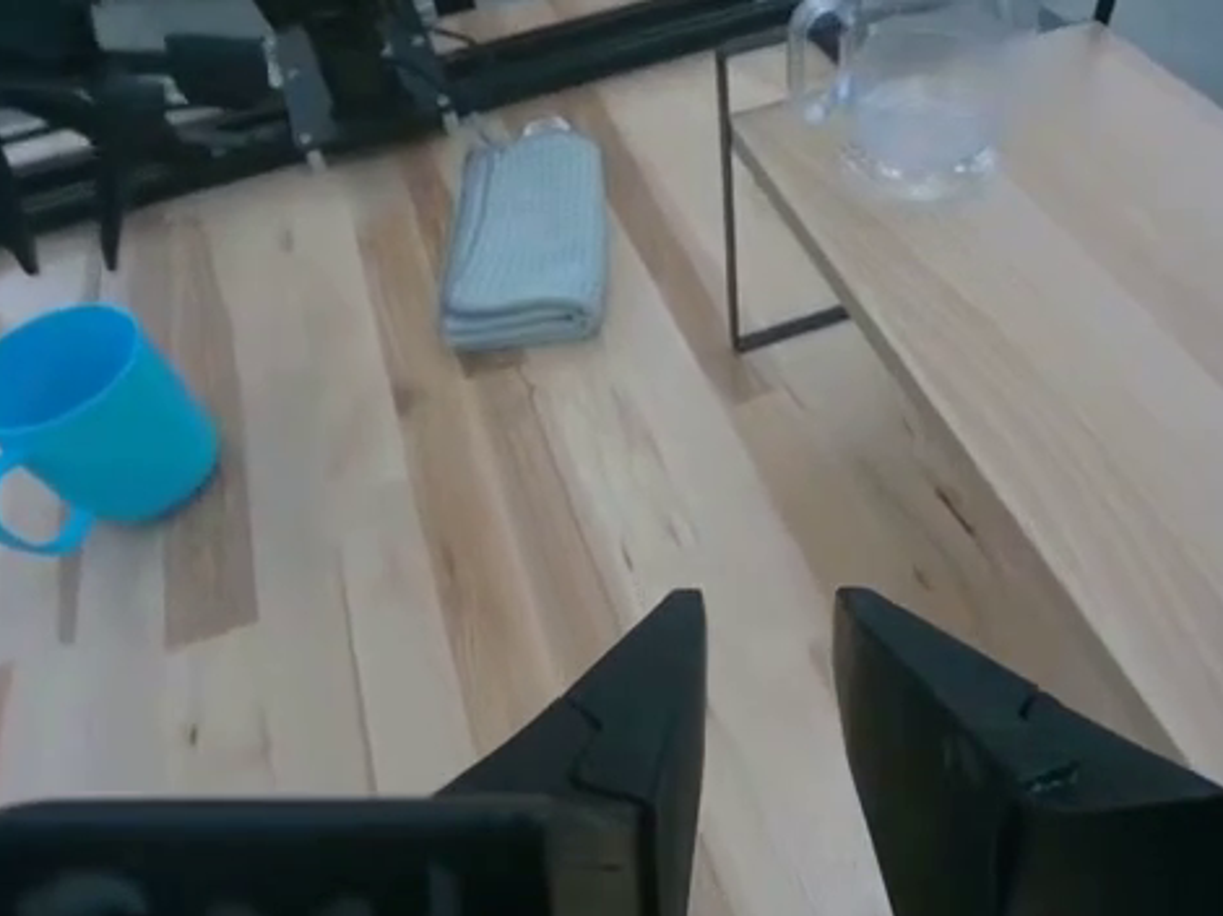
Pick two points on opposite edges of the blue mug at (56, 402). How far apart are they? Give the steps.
Actual span ~ 10.8 cm
Edge pixels: (19, 327), (116, 521)
Span in the image = sqrt((116 - 19)**2 + (521 - 327)**2) = 217 px
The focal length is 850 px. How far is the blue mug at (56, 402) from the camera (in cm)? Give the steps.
Depth = focal length * actual span / span in the image = 850 * 10.8 / 217 = 42.3 cm
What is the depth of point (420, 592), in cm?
42.2
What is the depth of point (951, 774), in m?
0.07
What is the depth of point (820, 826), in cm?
34.1
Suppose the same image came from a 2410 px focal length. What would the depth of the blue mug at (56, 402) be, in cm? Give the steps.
Depth = focal length * actual span / span in the image = 2410 * 10.8 / 217 = 119.9 cm
